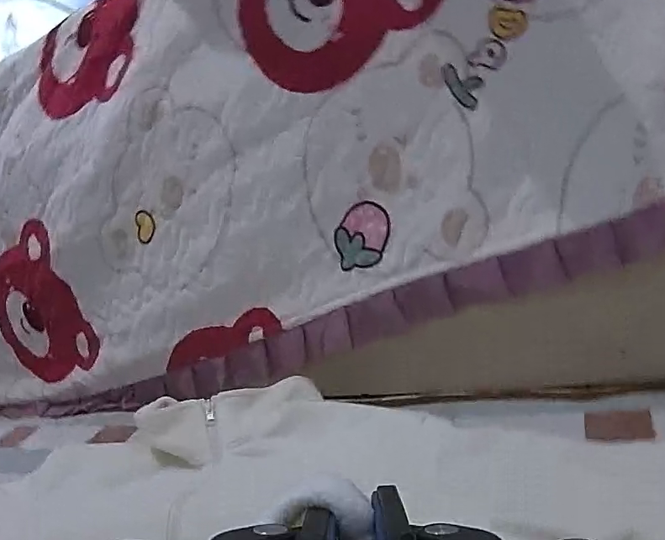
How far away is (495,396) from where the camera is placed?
66.7 cm

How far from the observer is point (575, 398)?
62.0 cm

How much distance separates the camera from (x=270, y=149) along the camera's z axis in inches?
27.10

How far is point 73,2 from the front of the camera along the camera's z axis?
223.8 cm

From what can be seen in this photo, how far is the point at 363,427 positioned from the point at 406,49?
1.237 ft

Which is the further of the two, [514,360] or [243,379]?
[243,379]

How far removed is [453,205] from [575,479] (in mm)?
297

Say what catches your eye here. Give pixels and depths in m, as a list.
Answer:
- cream zip-collar jacket [222, 426]: 0.644 m

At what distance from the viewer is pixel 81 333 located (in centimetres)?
87.3

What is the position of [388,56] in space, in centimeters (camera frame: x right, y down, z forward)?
(5.6, -22.0, 61.9)

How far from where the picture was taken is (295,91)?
66.4 centimetres

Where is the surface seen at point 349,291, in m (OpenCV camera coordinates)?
(0.018, 0.024, 0.695)

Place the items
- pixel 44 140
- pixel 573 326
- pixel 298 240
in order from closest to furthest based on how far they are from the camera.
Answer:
1. pixel 573 326
2. pixel 298 240
3. pixel 44 140

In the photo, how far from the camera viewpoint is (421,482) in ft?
1.57

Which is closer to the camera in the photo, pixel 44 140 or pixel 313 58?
pixel 313 58

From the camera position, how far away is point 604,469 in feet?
1.57

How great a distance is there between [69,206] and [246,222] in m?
0.28

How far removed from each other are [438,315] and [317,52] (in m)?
0.31
